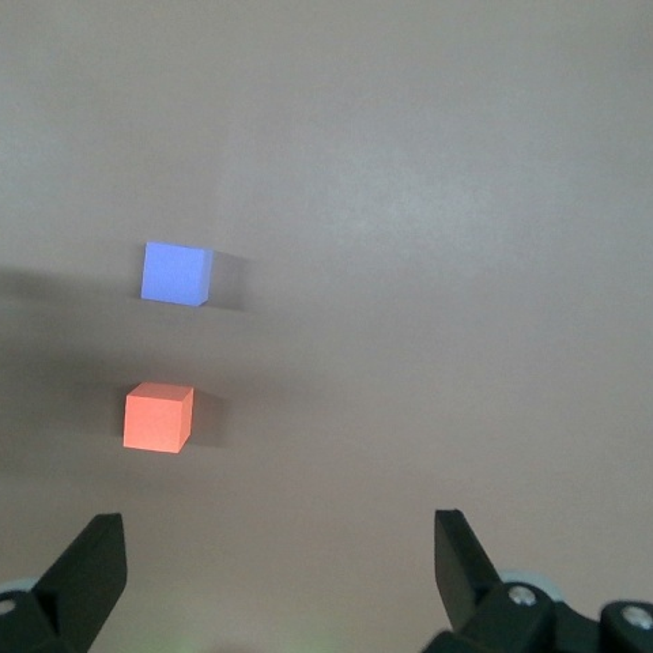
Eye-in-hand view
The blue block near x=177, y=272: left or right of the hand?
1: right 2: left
2

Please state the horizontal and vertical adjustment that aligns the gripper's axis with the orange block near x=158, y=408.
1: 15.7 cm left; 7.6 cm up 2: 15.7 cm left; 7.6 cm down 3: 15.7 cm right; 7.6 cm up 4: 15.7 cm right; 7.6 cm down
2

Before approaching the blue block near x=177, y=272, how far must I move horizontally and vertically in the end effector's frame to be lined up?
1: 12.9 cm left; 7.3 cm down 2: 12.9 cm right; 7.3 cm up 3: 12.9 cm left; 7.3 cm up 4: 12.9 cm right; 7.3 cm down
3

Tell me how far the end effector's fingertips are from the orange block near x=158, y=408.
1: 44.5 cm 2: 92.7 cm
1

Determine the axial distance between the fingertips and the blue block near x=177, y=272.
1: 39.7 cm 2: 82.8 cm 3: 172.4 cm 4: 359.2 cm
1

